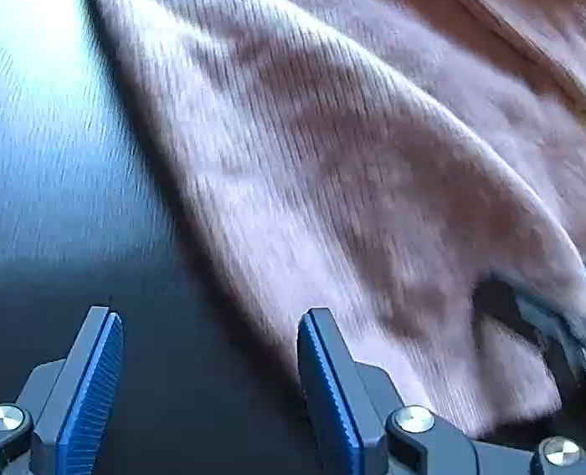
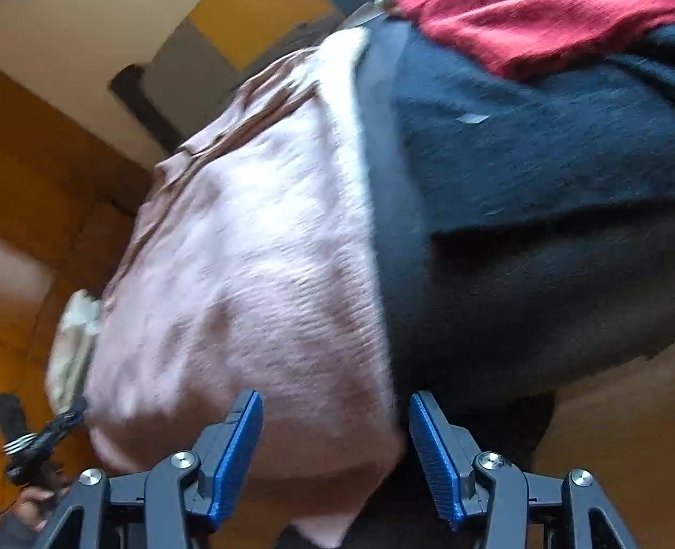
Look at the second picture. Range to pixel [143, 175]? 55.8 inches from the camera.
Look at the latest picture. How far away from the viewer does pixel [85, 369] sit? I'd say 18.5 inches.
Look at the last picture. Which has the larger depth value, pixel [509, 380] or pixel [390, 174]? Pixel [390, 174] is the farther one.
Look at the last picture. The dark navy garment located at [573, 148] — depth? I'd estimate 3.8 inches.
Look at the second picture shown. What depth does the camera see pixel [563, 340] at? Somewhere near 4.0 inches.
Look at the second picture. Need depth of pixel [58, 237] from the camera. Maybe 38.3 inches.
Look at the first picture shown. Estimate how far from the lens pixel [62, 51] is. About 6.7 inches from the camera.
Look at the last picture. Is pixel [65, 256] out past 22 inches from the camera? yes
